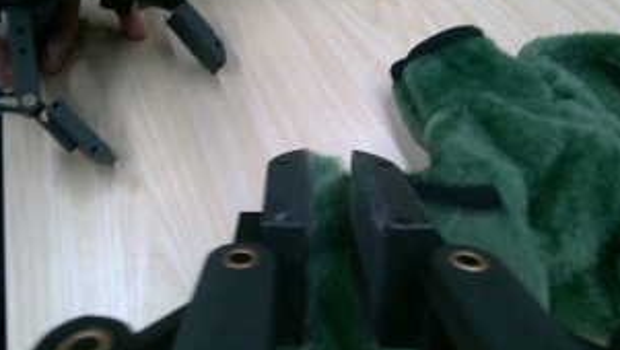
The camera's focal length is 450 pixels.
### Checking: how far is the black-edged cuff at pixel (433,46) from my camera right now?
Approx. 215 millimeters.

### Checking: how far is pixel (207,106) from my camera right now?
Approx. 255 millimeters.

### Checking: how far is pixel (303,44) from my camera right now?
Approx. 278 millimeters.

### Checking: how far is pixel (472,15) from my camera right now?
Approx. 283 millimeters.

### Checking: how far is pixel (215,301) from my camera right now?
Approx. 63 millimeters.

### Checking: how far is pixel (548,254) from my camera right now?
Approx. 160 millimeters.

